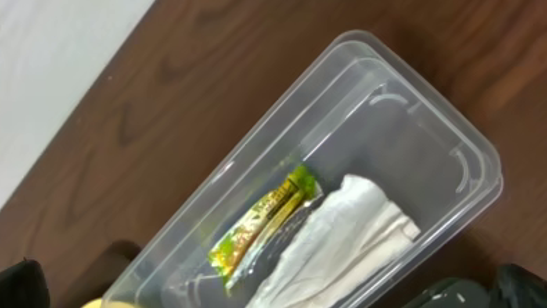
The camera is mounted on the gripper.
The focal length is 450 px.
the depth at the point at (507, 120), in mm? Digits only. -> 333
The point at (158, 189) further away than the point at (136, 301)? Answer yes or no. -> yes
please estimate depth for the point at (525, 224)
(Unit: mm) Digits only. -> 323
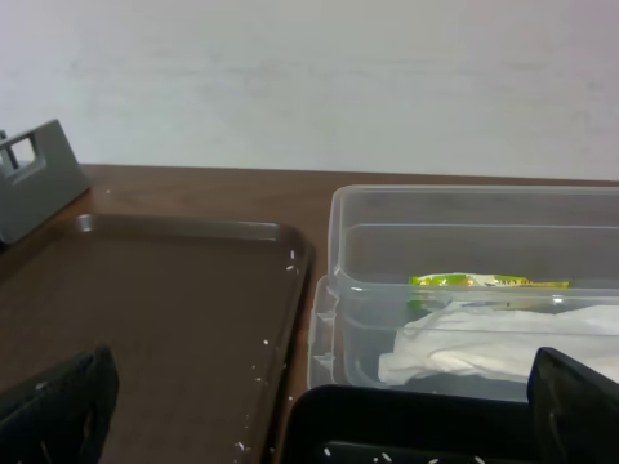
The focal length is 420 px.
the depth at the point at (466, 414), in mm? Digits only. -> 238
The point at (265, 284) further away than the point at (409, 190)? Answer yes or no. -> yes
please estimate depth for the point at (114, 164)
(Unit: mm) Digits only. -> 664
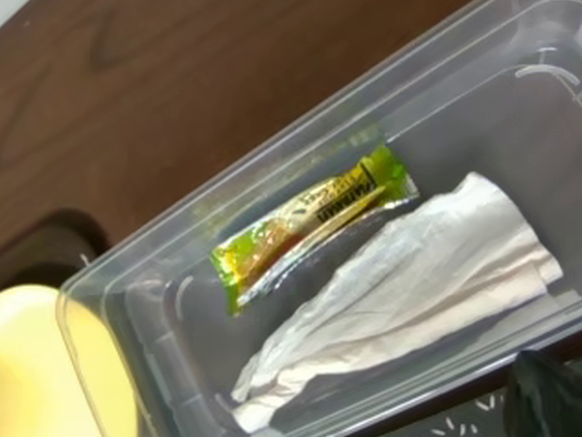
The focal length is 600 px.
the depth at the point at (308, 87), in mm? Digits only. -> 395
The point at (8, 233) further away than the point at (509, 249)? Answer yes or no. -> yes
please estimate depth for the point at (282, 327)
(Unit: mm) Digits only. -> 353
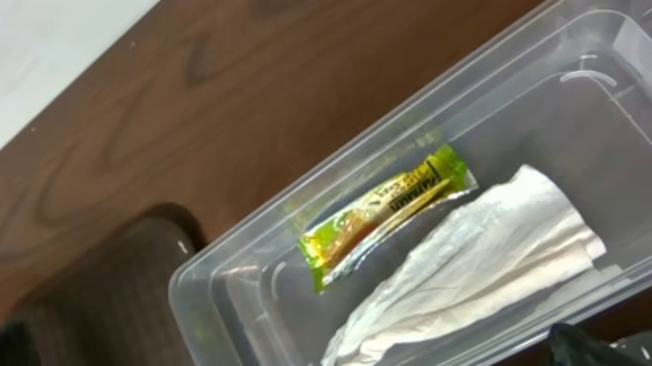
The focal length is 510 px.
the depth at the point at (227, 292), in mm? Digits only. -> 411
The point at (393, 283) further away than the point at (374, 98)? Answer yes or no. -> no
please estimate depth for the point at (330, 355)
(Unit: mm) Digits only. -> 351
